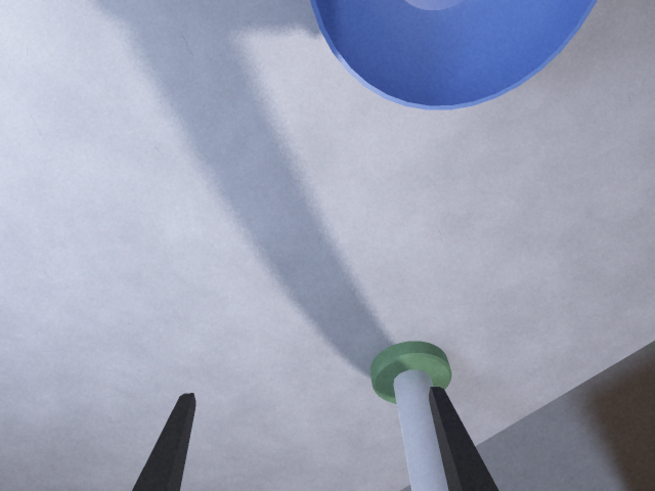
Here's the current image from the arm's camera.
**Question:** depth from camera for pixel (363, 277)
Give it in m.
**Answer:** 0.464 metres.

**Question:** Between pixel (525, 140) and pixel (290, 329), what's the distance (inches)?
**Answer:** 11.5 inches.

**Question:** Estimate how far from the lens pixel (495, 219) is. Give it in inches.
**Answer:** 16.9 inches.

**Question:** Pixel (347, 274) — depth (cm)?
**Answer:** 46.1 centimetres.

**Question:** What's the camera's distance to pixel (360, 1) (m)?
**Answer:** 0.308 metres.

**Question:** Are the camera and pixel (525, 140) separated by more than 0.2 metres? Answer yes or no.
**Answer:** Yes.

